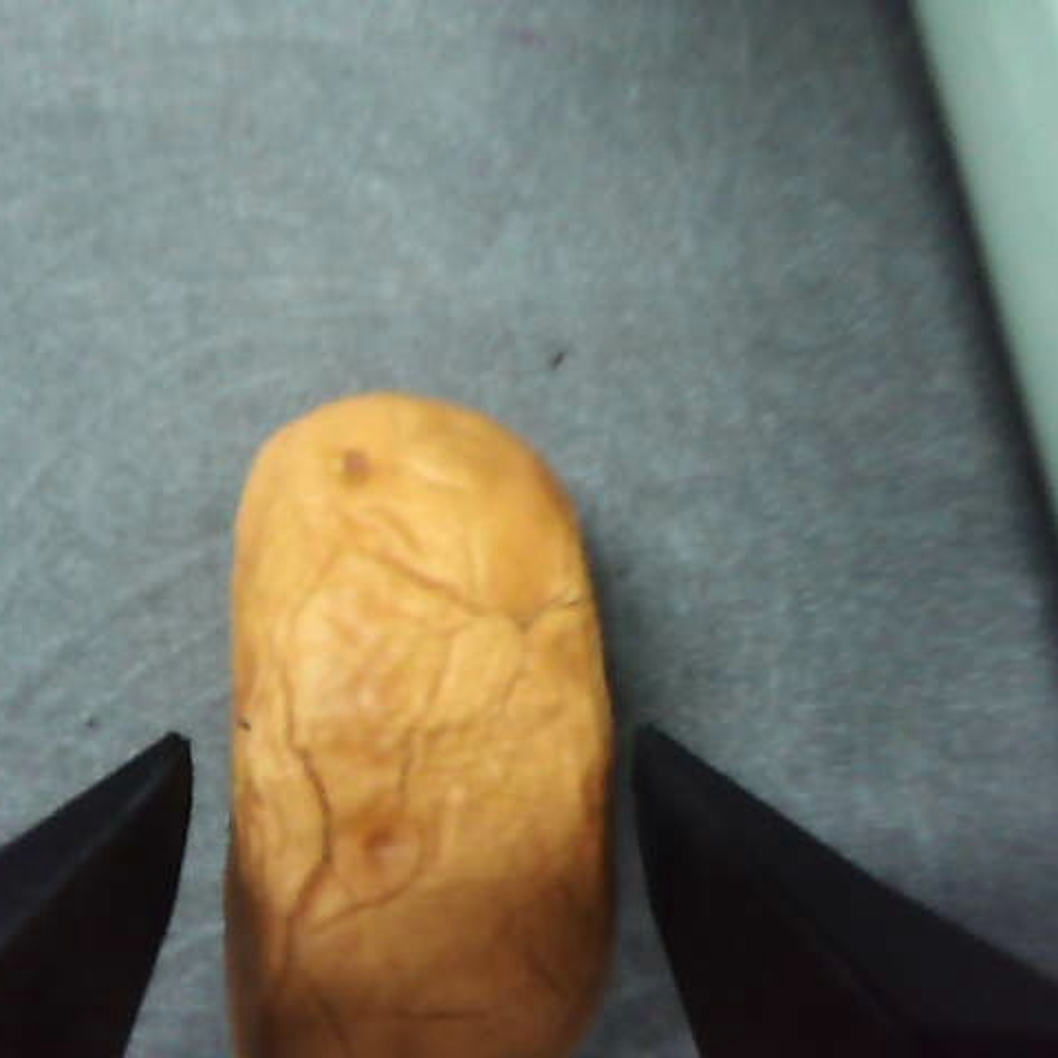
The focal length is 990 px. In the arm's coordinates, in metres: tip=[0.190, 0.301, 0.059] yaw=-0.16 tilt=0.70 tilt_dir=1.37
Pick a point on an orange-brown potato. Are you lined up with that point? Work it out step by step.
Orange-brown potato: pixel (419, 887)
Going straight down, the gripper lands at: (418, 764)
Gap right in the picture: about -0.001 m
Gap up in the picture: about -0.013 m
Picture right, in the arm's axes = (cos(yaw), sin(yaw)) = (cos(-0.16), sin(-0.16)) = (0.987, -0.159)
Picture up, in the arm's axes = (-sin(yaw), cos(yaw)) = (0.159, 0.987)
Move = gap right * picture right + gap up * picture up = -0.001 * (0.987, -0.159) + (-0.013) * (0.159, 0.987) = (-0.003, -0.013) m
Goal = tip + move = (0.190, 0.301) + (-0.003, -0.013) = (0.187, 0.288) m
Length of the move = sqrt((-0.003)^2 + (-0.013)^2) = 0.013 m
Lined up (within 0.02 m)? 0.013 < 0.02, so yes
